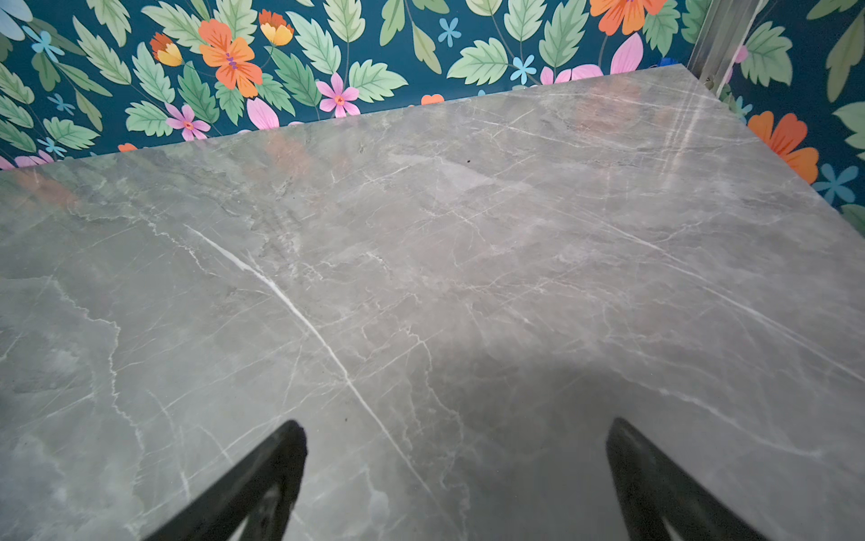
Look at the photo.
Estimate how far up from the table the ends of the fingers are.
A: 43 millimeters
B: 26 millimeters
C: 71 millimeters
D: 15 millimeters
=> C
